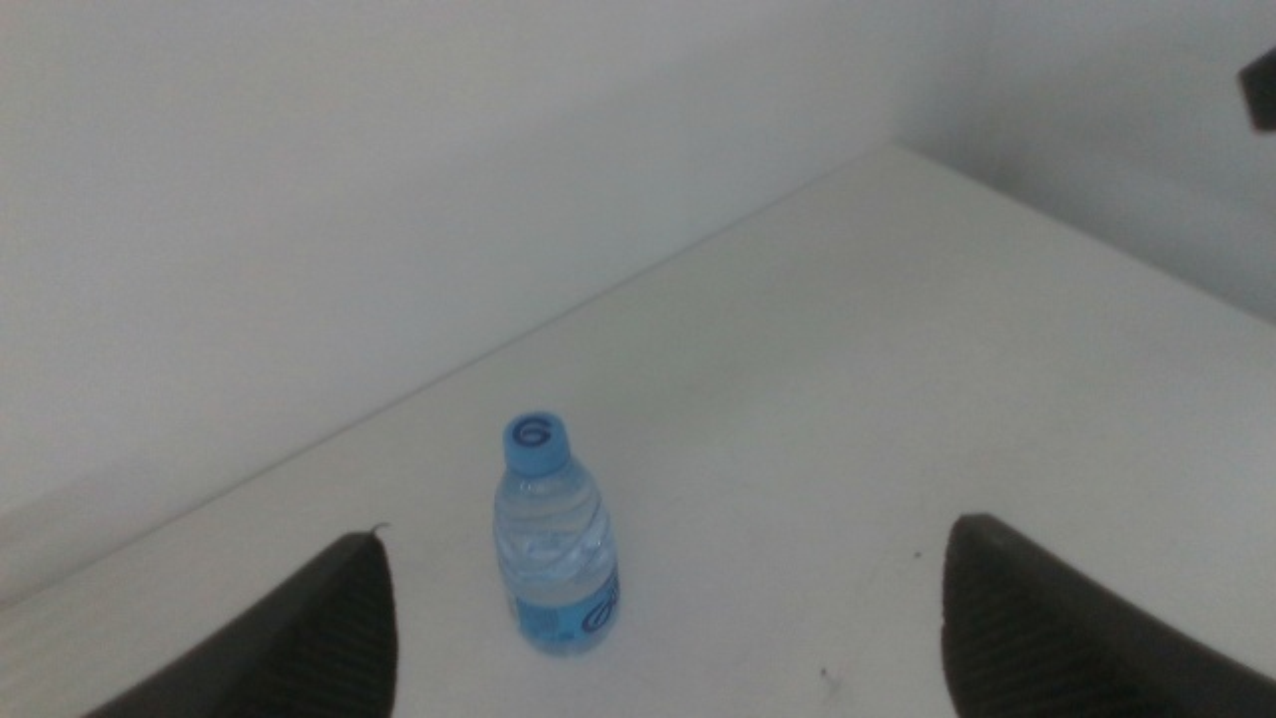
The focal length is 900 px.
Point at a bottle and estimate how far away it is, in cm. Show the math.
Location: (551, 525)
Endpoints: (497, 544), (608, 522)
Size in the image = √((608 − 497)² + (544 − 522)²) = 113 px
True size ≈ 6.0 cm
Depth = focal length × true size ÷ size in the image = 900 × 6.0 ÷ 113 = 47.8 cm
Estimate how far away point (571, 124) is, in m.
0.660
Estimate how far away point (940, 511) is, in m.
0.590
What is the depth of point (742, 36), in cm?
71.8
